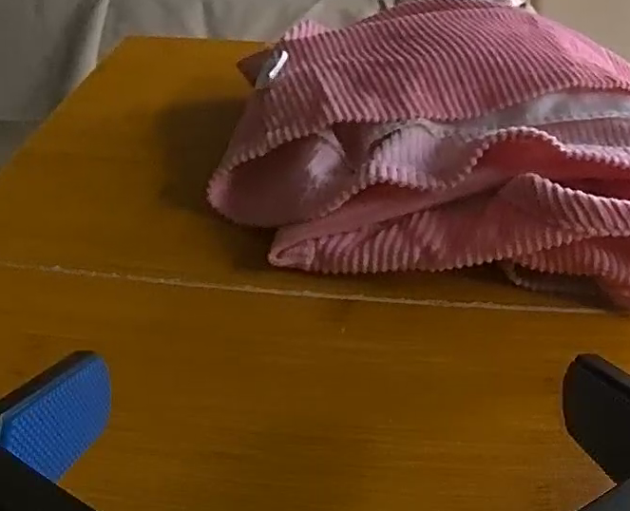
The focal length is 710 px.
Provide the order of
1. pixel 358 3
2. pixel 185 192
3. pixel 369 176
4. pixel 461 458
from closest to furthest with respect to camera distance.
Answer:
pixel 461 458
pixel 369 176
pixel 185 192
pixel 358 3

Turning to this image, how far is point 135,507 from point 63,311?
8.3 cm

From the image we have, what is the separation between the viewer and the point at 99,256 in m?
0.254

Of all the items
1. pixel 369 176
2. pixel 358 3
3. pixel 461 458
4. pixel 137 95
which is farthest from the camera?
pixel 358 3

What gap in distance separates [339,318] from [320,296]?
12mm

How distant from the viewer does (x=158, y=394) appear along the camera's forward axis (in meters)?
0.200

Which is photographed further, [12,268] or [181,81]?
[181,81]

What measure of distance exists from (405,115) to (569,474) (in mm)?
144

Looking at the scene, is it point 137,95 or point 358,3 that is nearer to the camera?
point 137,95

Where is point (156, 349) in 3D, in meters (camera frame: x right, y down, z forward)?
(-0.049, 0.029, 0.216)

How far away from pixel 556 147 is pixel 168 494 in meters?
0.158

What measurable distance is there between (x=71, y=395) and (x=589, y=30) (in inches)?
37.02

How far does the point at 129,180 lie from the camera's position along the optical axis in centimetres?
30.2

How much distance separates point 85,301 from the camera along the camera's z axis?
0.232 meters

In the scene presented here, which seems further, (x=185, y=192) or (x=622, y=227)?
(x=185, y=192)

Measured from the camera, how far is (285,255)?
247 millimetres

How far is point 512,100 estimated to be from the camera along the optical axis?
26.3cm

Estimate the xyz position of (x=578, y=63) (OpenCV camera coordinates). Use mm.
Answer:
(109, -78, 273)

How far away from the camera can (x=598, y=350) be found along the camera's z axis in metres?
0.224

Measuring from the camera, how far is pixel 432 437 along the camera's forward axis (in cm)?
19.2

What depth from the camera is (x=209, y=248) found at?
10.35 inches

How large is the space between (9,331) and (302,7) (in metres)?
0.830

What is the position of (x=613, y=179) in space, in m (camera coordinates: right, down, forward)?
(0.101, -0.024, 0.225)
